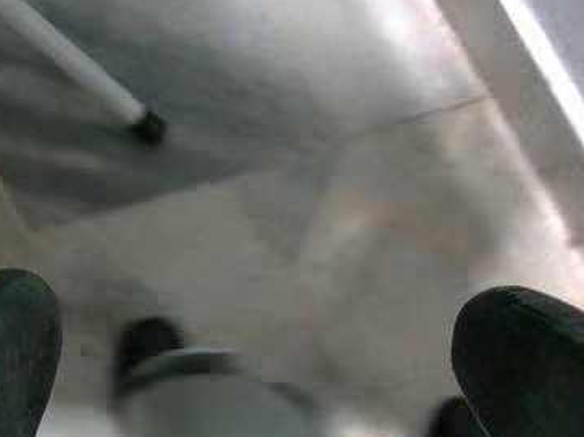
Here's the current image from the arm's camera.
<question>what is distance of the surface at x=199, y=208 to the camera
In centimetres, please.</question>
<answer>62.1 cm</answer>
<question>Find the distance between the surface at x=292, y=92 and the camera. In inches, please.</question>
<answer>26.0 in</answer>
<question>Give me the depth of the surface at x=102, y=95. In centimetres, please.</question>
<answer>60.6 cm</answer>
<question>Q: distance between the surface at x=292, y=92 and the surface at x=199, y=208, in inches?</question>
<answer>5.9 in</answer>
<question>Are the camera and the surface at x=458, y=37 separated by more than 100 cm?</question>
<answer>nope</answer>
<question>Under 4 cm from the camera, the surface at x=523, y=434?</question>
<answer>nope</answer>
